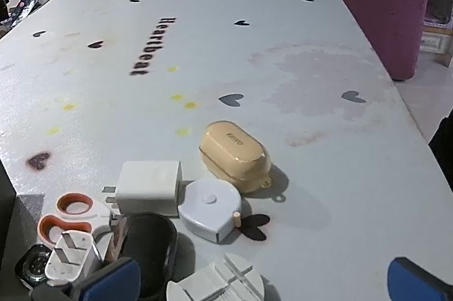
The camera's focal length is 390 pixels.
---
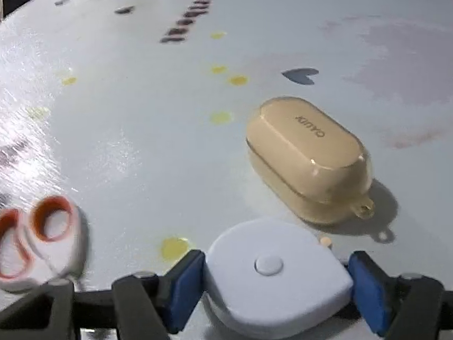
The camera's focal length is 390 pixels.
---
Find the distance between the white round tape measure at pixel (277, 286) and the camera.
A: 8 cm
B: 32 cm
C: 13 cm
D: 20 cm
C
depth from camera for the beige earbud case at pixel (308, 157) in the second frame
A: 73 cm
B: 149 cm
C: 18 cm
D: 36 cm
C
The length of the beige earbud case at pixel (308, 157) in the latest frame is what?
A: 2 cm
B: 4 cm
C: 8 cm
C
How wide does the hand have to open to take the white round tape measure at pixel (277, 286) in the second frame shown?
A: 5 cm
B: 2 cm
A
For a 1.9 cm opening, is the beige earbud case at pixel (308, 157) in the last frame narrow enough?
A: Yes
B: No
B
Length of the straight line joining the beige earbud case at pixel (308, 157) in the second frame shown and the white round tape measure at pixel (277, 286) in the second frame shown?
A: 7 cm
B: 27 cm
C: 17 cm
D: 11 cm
A
